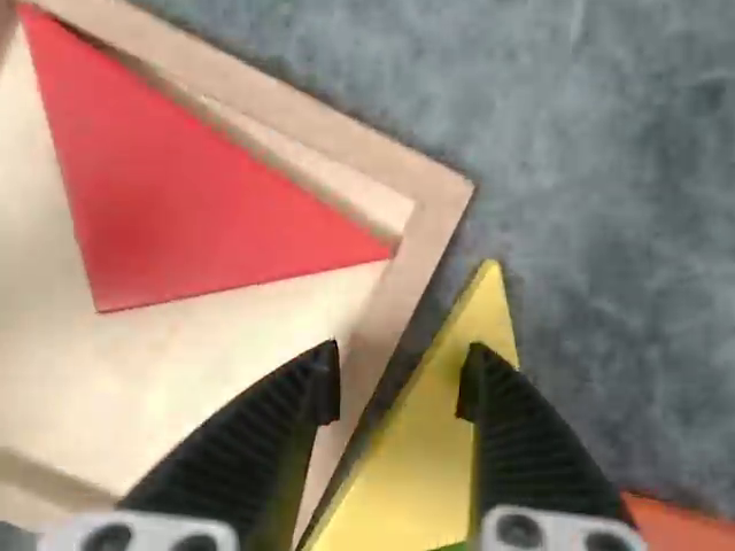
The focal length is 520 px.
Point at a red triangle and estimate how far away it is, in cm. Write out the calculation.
Location: (196, 217)
Opposite edges: (93, 298), (208, 126)
Size in the image = √((208 − 93)² + (298 − 126)²) = 207 px
Physical size ≈ 4.7 cm
Distance = focal length × physical size ÷ size in the image = 520 × 4.7 ÷ 207 = 11.8 cm
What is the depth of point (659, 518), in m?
0.135
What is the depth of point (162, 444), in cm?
13.6
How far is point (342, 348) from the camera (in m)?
0.131
